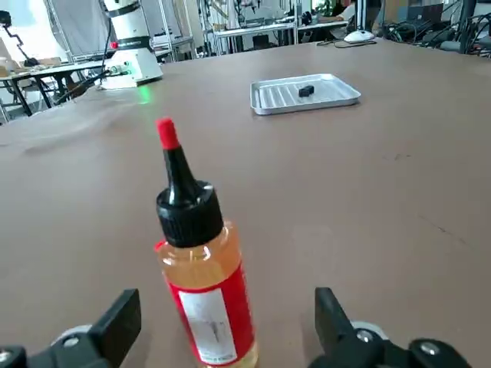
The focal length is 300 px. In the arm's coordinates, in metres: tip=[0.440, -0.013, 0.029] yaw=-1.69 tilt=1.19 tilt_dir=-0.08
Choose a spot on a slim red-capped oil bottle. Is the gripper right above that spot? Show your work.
Slim red-capped oil bottle: at (200, 258)
Going straight down, the gripper lands at: (238, 329)
Offset right in the image ≈ -0.003 m
Offset up in the image ≈ -0.030 m (measured in the arm's xy plane; from this camera angle, the point appears above the landing spot)
Image right, in the arm's axes = (cos(yaw), sin(yaw)) = (cos(-1.69), sin(-1.69)) = (-0.119, -0.993)
Image up, in the arm's axes = (-sin(yaw), cos(yaw)) = (0.993, -0.119)
Move = offset right × image right + offset up × image up = -0.003 × (-0.119, -0.993) + (-0.030) × (0.993, -0.119) = (-0.029, 0.007) m
New position = tip + move = (0.440, -0.013) + (-0.029, 0.007) = (0.411, -0.006) m
Length of the move = √((-0.029)² + 0.007²) = 0.030 m
Lined up (within 0.02 m)? 0.030 ≥ 0.02, so no
